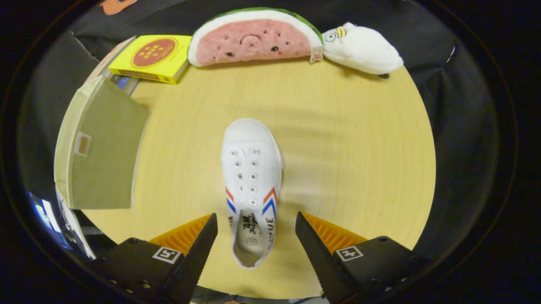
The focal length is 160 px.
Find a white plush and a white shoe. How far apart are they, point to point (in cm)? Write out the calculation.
White plush: pixel (363, 49), depth ≈ 20.1 cm
White shoe: pixel (252, 183), depth ≈ 19.7 cm
Difference in the image plane ≈ 34.5 cm
Depth difference = 20.1 − 19.7 = 0.4 cm
Total distance = √(difference in the image plane² + depth difference²) = √(34.5² + 0.4²) = 34.5 cm
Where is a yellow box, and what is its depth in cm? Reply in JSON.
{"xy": [152, 57], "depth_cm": 28.3}
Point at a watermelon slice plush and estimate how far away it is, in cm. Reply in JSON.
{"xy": [254, 38], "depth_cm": 23.5}
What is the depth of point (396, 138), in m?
0.24
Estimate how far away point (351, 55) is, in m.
0.22
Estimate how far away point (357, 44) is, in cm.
20.1
